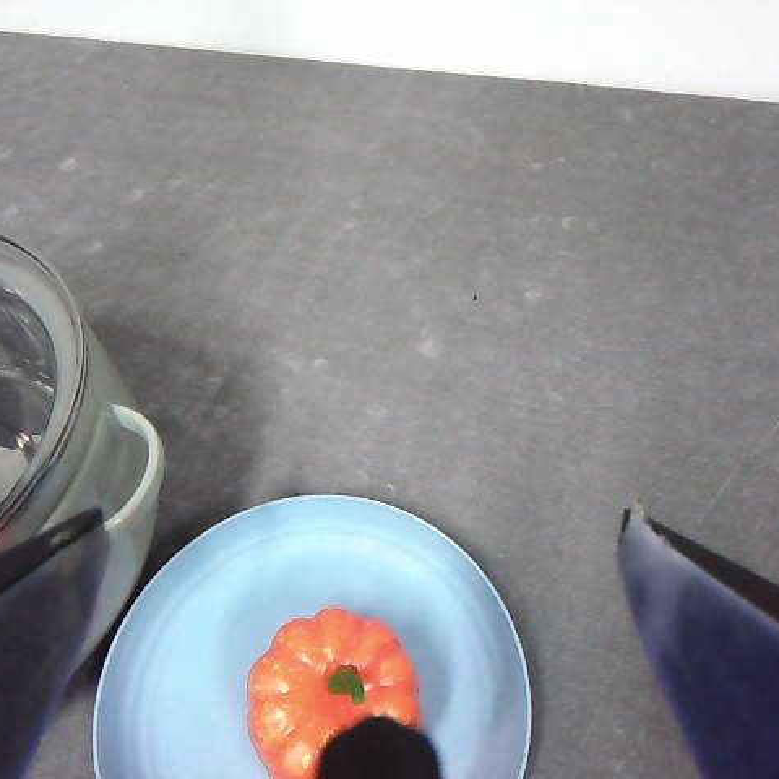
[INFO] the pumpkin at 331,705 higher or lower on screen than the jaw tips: lower
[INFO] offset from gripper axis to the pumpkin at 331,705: left 1.4 cm / down 15.6 cm
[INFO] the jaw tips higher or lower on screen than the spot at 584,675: higher
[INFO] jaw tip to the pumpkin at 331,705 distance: 19.6 cm
